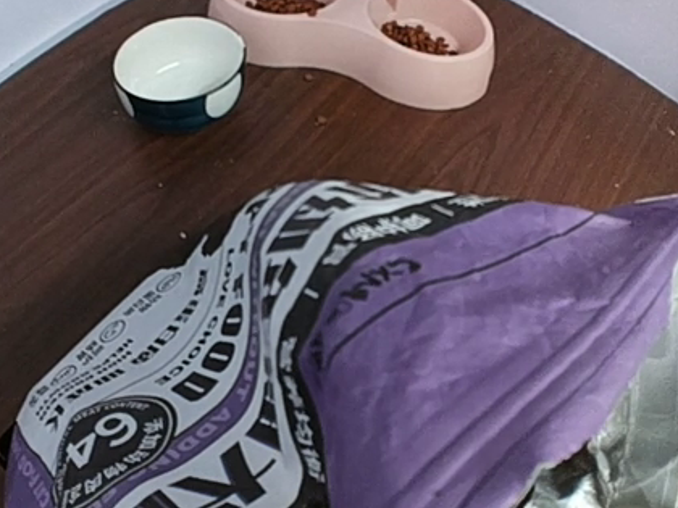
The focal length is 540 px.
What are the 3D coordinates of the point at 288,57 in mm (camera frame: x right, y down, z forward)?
(-50, -192, 504)

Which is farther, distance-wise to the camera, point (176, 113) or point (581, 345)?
point (176, 113)

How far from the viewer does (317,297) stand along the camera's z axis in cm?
11.7

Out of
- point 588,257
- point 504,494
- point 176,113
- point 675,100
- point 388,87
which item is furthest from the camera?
point 675,100

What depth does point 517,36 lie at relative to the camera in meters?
0.59

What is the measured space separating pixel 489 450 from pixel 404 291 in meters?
0.04

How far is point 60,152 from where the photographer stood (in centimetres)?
43.4

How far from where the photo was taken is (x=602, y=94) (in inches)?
21.99

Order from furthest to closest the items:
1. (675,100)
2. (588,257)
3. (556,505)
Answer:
(675,100) > (556,505) > (588,257)

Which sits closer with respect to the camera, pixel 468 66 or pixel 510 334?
pixel 510 334

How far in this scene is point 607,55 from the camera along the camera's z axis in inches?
25.89

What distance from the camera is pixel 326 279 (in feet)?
0.39

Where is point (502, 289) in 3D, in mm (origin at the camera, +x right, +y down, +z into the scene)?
(31, 7, 98)

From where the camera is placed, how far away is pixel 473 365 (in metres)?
0.08

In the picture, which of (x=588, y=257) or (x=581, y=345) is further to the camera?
(x=588, y=257)

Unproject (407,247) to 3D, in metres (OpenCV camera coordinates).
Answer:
(0.015, -0.001, 0.117)

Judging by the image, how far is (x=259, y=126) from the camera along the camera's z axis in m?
0.47

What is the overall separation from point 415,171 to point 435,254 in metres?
0.36

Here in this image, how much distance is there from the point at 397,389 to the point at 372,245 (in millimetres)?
45

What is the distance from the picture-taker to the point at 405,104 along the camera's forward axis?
0.50 metres

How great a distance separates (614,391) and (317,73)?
0.48m

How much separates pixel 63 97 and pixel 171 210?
0.18m

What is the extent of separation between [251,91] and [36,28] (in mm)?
265
